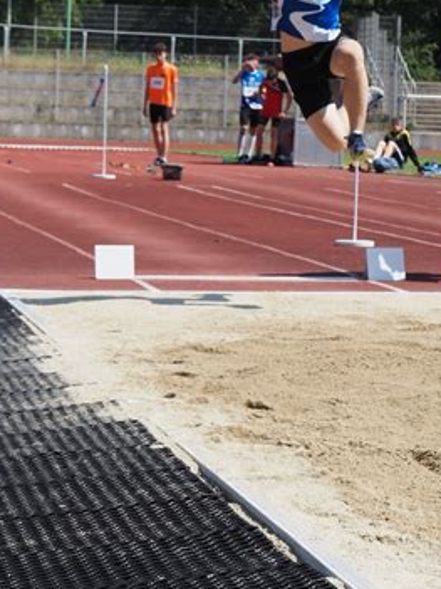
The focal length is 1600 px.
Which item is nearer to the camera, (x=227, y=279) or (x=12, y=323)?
(x=12, y=323)

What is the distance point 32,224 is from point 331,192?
697 centimetres

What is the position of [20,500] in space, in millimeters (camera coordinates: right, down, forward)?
(-582, 601, 4734)

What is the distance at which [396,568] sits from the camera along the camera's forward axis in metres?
4.00

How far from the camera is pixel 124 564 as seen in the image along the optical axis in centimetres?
403

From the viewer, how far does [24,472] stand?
508cm

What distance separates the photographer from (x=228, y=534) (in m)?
4.23

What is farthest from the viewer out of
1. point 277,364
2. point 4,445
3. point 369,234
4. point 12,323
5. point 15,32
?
point 15,32

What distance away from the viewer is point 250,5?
212 ft

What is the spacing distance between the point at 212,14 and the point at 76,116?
28.3 feet

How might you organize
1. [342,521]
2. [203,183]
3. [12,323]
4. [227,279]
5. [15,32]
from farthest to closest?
[15,32]
[203,183]
[227,279]
[12,323]
[342,521]

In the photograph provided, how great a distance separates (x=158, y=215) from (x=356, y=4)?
156ft

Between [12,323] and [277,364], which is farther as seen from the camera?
[12,323]

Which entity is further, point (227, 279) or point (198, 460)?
point (227, 279)

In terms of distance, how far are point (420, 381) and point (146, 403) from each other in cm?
114

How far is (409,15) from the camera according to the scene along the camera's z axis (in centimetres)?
6296

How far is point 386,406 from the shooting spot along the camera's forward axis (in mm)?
5896

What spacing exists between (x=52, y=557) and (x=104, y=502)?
54cm

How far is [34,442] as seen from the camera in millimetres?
5454

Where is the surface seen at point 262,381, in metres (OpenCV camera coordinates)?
(0.17, 0.35, 6.41)

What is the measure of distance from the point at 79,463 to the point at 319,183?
18.4m

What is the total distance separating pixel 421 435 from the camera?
5.43 metres

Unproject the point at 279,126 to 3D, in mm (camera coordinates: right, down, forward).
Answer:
(1067, -3051, 29018)
